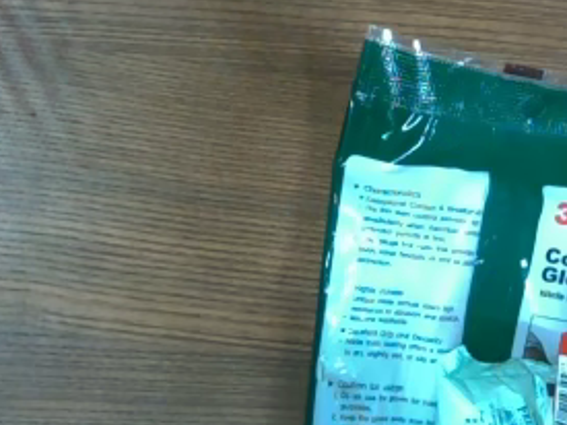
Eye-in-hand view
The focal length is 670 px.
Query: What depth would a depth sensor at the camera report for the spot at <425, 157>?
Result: 22.8 centimeters
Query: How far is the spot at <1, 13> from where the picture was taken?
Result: 24.2 centimeters
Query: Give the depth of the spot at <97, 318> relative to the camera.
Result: 24.2 centimeters
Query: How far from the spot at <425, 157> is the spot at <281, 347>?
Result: 8.5 centimeters
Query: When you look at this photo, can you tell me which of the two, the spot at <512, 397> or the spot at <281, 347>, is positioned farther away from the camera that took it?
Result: the spot at <281, 347>
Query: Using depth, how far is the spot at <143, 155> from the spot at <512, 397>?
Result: 14.9 centimeters
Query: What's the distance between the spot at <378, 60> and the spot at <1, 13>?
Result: 13.4 centimeters
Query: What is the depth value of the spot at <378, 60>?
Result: 22.7 centimeters
